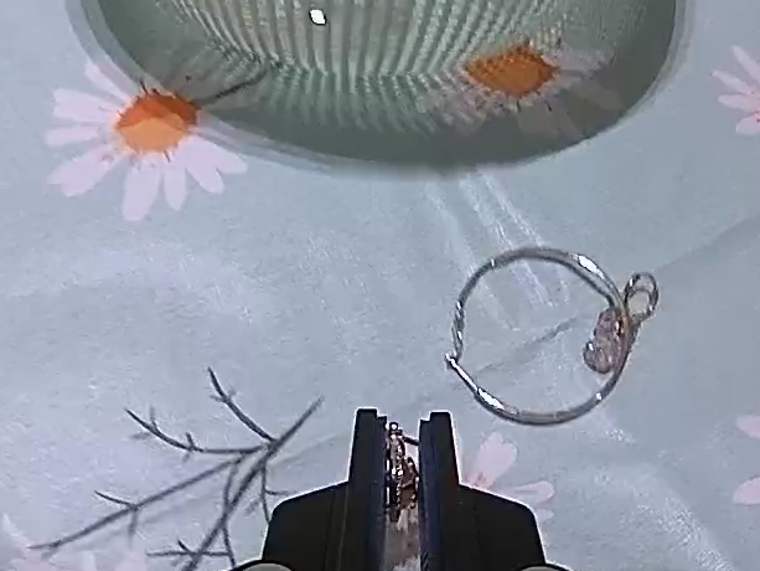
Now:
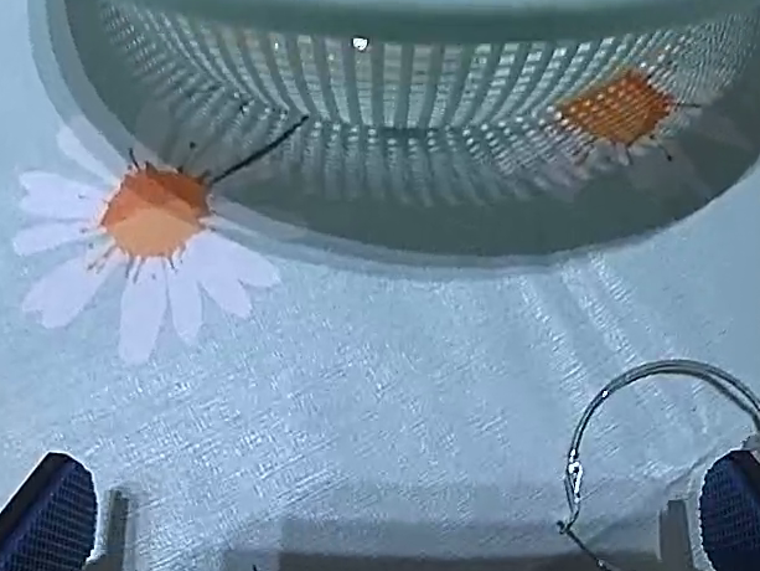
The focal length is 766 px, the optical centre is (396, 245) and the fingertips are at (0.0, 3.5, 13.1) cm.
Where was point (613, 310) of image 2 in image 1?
[497, 211]
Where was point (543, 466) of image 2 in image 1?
[435, 316]
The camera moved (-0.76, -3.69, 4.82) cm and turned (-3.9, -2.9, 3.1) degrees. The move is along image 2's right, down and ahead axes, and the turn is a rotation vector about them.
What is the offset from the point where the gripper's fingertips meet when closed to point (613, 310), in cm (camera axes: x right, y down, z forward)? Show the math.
Same point in image 1: (497, 211)
Lens distortion: small
With the camera's turn undone = (497, 211) rotated by (3.9, 2.9, -3.1) degrees = (534, 151)
Disparity in y = 151 - 310 = -159 px
Pixels from centre = 151 - 245 = -94 px
Depth = (focal length × move down - pixels from centre × move ahead) / disparity = (766 × (-3.69) - (-94) × 4.82) / (-159) = (-2826.54 - (-453.08)) / (-159) = -2373.46 / (-159) = 14.9 cm
Right of the camera ≈ 4.4 cm
Down from the camera ≈ 1.3 cm
Offset = (right, down, depth) - fingertips = (4.4, 1.3, 14.9) - (0.0, 3.5, 13.1) = (4.4, -2.2, 1.8) cm
Between the fingers? no
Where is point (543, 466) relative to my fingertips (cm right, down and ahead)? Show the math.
Same point in image 1: (435, 316)
Lens distortion: small
With the camera's turn undone = (435, 316) rotated by (3.9, 2.9, -3.1) degrees = (476, 261)
Disparity in y = 261 - 466 = -205 px
Pixels from centre = 261 - 245 = 16 px
Depth = (focal length × move down - pixels from centre × move ahead) / disparity = (766 × (-3.69) - 16 × 4.82) / (-205) = (-2826.54 - 77.12) / (-205) = -2903.66 / (-205) = 14.2 cm
Right of the camera ≈ 2.9 cm
Down from the camera ≈ 4.3 cm
Offset = (right, down, depth) - fingertips = (2.9, 4.3, 14.2) - (0.0, 3.5, 13.1) = (2.9, 0.8, 1.1) cm
Between the fingers? maybe
